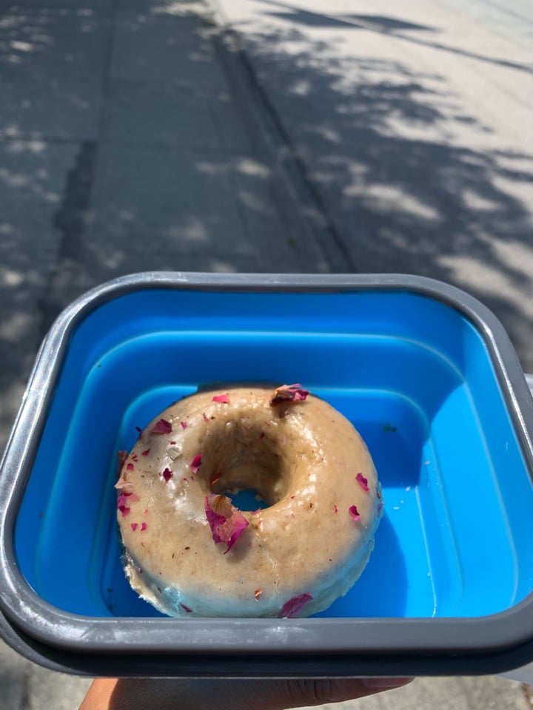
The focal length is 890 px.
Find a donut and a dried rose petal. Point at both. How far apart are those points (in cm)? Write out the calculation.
Donut: pixel (246, 542), depth ~ 28.8 cm
Dried rose petal: pixel (224, 520), depth ~ 28.8 cm
Difference in the image plane ~ 1.0 cm
Depth difference = 28.8 - 28.8 = 0.0 cm
Straight-line distance = sqrt(difference in the image plane**2 + depth difference**2) = sqrt(1.0**2 + 0.0**2) = 1.0 cm
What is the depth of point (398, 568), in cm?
33.2
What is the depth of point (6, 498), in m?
0.26
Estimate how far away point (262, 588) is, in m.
0.28
